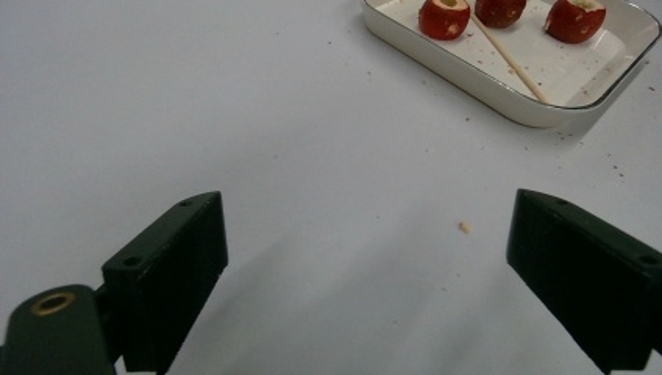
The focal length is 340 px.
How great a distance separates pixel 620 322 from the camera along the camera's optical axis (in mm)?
61

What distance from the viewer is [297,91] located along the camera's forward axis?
175mm

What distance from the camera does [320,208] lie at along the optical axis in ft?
0.445

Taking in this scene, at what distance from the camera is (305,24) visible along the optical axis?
0.697 feet

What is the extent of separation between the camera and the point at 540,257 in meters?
0.081

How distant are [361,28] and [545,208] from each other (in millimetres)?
174

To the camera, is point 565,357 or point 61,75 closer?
point 565,357

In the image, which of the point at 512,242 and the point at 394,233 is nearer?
the point at 512,242

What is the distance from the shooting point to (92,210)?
0.128 m

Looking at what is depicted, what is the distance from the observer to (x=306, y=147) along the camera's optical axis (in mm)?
154

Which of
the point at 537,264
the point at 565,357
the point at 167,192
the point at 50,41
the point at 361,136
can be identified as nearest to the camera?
the point at 537,264

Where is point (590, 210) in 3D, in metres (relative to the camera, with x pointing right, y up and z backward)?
(0.112, -0.010, -0.144)

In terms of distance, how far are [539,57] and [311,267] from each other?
7.55 inches

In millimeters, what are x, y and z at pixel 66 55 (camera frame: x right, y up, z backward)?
(-142, 71, -180)

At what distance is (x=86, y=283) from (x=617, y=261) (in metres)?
0.144

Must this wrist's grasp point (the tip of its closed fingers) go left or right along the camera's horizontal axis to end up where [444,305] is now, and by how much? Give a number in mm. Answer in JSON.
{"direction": "right", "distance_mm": 29}

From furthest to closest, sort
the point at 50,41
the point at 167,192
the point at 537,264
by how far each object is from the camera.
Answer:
the point at 50,41 → the point at 167,192 → the point at 537,264

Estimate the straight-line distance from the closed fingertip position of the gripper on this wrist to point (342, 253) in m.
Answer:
0.021

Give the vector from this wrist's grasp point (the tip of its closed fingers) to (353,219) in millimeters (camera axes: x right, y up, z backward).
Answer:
(-1, -5, -20)

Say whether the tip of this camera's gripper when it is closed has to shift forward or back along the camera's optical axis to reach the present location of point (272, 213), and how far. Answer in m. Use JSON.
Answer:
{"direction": "forward", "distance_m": 0.019}

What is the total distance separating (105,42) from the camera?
0.615 feet

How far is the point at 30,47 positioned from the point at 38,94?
0.041m

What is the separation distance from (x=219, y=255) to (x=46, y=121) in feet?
0.419

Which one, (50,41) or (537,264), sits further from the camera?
(50,41)

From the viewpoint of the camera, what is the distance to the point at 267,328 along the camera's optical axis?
0.355 feet

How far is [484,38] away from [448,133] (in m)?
0.092

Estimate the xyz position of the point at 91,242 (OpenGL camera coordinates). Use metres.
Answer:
(-0.086, -0.020, -0.121)
